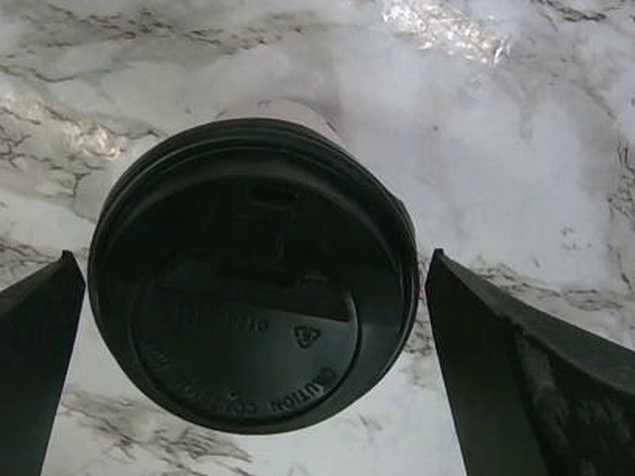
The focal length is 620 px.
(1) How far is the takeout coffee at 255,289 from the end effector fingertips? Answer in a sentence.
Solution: The gap between the jaw tips and the takeout coffee at 255,289 is about 0.9 cm.
